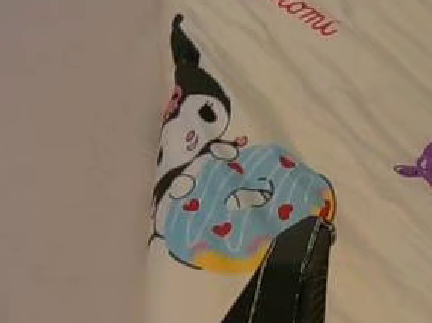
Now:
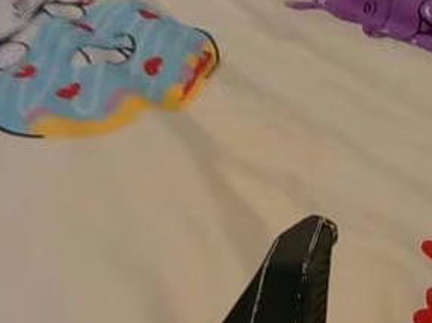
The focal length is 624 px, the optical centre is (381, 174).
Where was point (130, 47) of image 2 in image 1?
[269, 190]
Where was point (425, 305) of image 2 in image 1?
out of view
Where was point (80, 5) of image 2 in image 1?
[235, 145]
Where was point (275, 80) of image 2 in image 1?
[377, 240]
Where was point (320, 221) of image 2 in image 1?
on the gripper
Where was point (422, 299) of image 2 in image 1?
out of view
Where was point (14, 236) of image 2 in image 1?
out of view
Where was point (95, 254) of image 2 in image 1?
out of view
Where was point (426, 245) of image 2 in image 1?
out of view
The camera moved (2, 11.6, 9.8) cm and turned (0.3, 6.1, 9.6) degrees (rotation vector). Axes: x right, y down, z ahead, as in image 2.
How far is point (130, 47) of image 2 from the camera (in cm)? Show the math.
In image 1: (269, 190)
Lens distortion: small
With the camera's turn undone = (269, 190) rotated by (-0.3, -6.1, -9.6) degrees = (204, 218)
Shift in y = 218 - 47 = 171 px
Pixels from centre = 218 - 174 = 44 px
Depth = (focal length * move down - pixels from centre * move ahead) / shift = (624 * 11.6 - 44 * 9.8) / 171 = (7238.4 - 431.2) / 171 = 6807.2 / 171 = 39.8 cm
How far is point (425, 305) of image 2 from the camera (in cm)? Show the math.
In image 1: out of view, so can't triangulate
Estimated depth: about 29.3 cm
